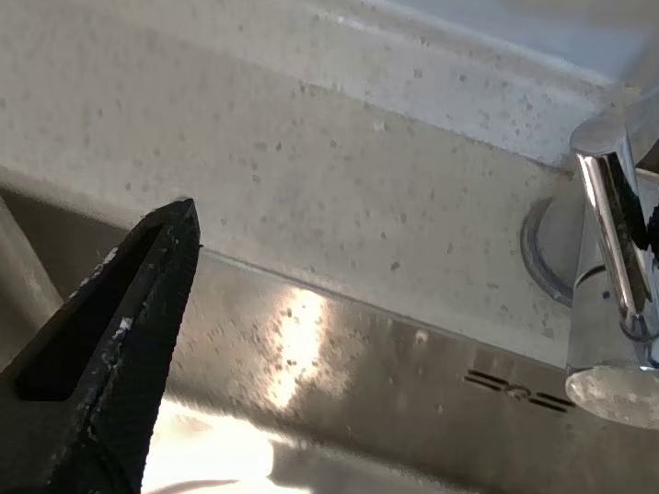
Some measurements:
**Question:** Depth reading at the point at (x=327, y=269), in millimeters?
**Answer:** 276 mm

**Question:** Give me the range from the camera to the point at (x=476, y=192). (in millimeters)
**Answer:** 297 mm

**Question:** what is distance between the point at (x=360, y=91) and the point at (x=476, y=192)
(in millimeters)
**Answer:** 78 mm

**Question:** Between the point at (x=338, y=46) and the point at (x=325, y=196), what's the distance, in millimeters?
**Answer:** 72 mm

